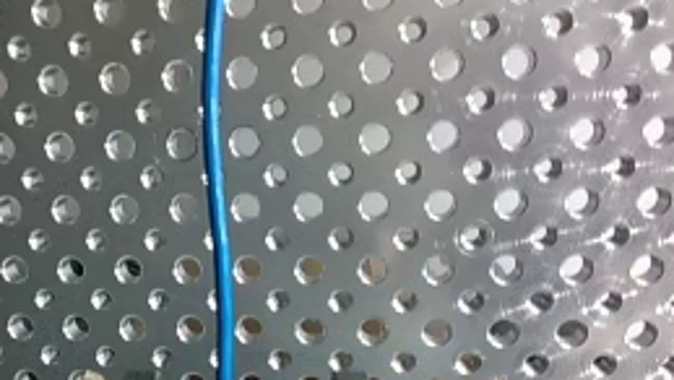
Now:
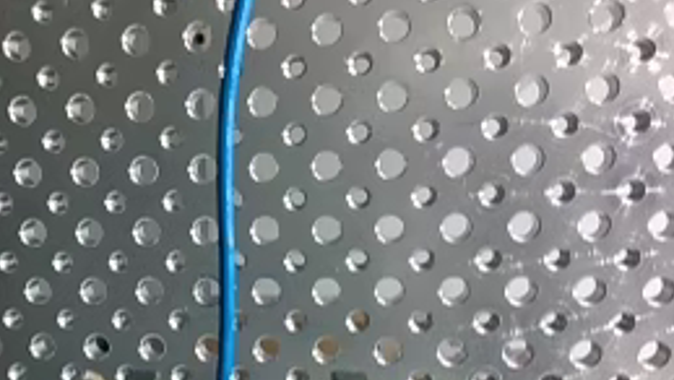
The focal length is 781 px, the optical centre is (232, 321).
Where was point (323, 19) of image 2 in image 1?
out of view
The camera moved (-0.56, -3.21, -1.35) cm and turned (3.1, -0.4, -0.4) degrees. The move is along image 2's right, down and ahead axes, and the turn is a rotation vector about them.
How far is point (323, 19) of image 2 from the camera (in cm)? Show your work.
Same point in image 1: out of view, so can't triangulate
Depth by eye ≈ 23.9 cm
